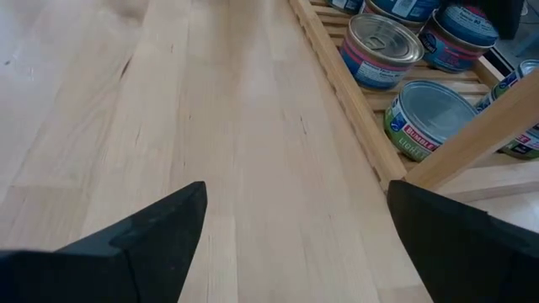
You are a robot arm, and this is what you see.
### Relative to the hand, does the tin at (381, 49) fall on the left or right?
Right.

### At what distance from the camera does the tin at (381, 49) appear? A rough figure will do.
29 cm.

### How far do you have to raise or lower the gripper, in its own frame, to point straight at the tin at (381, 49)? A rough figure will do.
Up by 6 cm.

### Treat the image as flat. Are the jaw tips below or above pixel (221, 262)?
Above.

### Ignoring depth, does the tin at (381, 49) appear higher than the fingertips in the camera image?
Yes.

